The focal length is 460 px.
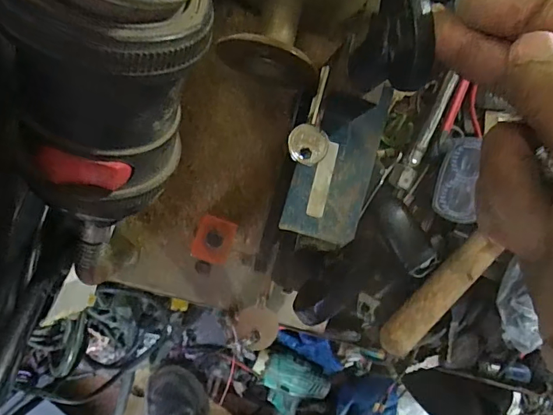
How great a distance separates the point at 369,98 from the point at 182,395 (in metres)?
0.731

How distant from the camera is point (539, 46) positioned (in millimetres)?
145

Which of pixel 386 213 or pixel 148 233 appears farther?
pixel 386 213

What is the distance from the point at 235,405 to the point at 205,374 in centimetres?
8.5

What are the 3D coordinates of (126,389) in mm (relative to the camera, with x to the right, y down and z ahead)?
(-259, 314, 791)

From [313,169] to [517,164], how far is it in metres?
0.129

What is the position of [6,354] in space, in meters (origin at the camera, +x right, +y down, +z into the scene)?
(-0.068, 0.037, 0.115)

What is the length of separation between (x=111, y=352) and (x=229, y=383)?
0.739 feet

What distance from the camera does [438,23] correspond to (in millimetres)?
174

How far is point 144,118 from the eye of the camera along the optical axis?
0.097 meters

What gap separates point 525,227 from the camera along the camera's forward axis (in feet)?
0.510

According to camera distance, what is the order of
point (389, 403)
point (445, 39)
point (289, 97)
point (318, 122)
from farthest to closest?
point (389, 403)
point (289, 97)
point (318, 122)
point (445, 39)

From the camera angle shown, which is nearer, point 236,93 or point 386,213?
point 236,93

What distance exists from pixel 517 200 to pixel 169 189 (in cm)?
21.4

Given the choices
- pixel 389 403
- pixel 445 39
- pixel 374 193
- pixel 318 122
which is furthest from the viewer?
pixel 389 403

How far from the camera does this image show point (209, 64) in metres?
0.294

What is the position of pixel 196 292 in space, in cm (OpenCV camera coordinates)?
(-5.4, 5.8, 31.2)

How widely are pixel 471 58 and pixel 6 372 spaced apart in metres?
0.181

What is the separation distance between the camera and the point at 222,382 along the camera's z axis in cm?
84.0

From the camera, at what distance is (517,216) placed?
0.158 metres

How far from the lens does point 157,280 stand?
0.309 meters

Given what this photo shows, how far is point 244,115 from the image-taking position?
29.8 centimetres
